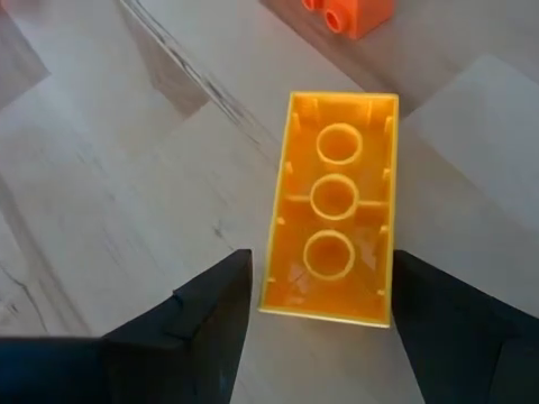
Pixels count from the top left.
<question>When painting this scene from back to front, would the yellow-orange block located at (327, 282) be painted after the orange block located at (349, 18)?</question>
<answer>Yes</answer>
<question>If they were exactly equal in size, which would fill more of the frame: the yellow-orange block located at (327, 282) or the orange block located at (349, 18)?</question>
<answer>The yellow-orange block</answer>
